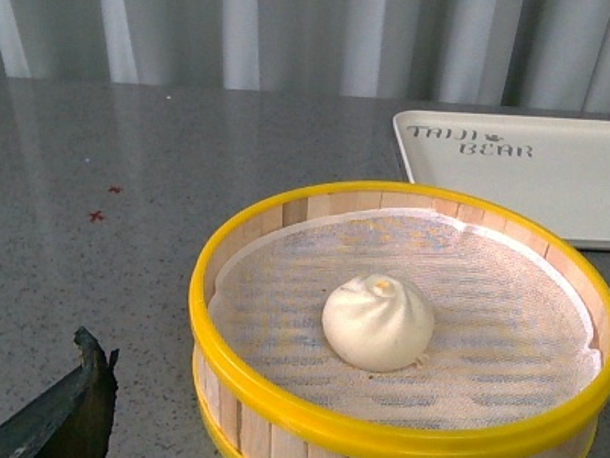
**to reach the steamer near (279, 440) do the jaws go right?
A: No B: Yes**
A: No

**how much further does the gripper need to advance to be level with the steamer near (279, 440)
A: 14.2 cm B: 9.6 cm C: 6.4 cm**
B: 9.6 cm

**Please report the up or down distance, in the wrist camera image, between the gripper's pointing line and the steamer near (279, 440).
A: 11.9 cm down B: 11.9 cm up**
A: 11.9 cm down

